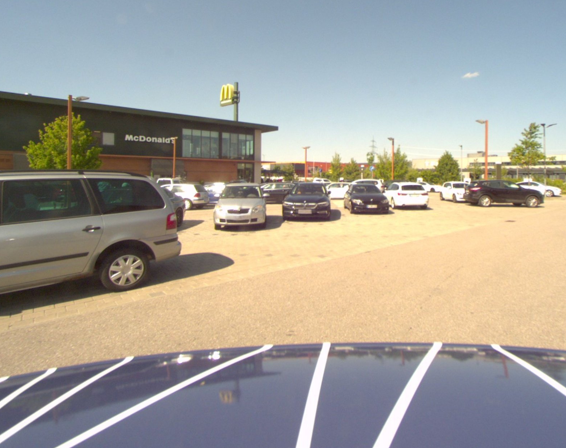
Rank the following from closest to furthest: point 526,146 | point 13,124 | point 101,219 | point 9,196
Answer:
point 9,196, point 101,219, point 526,146, point 13,124

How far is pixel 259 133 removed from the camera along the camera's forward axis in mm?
48421

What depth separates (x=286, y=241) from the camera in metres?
9.58

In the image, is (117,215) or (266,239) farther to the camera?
(266,239)

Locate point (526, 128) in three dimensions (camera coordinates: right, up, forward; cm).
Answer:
(2022, 772, 2392)

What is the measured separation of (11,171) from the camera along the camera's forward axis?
3464 centimetres

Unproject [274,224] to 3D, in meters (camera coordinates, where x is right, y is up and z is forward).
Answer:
(-0.20, 0.04, 12.92)

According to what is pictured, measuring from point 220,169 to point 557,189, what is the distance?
39.7 meters

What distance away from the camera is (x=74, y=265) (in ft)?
15.9

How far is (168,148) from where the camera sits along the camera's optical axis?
41.8 meters

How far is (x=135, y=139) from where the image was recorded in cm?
3953

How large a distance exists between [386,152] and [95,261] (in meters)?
34.8

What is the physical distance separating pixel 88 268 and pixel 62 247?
42 cm

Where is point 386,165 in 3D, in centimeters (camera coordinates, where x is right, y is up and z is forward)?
(1169, 653, 3505)

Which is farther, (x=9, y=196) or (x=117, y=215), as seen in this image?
(x=117, y=215)

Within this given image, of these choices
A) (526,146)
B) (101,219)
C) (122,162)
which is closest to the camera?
(101,219)

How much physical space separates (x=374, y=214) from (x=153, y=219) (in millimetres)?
11996

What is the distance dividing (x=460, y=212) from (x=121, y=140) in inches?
1444

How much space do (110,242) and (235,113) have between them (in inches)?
2446

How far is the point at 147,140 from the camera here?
132 feet

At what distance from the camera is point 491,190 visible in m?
17.3

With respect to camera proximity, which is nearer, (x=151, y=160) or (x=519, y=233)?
(x=519, y=233)

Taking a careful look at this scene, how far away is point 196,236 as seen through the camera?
10.6 metres
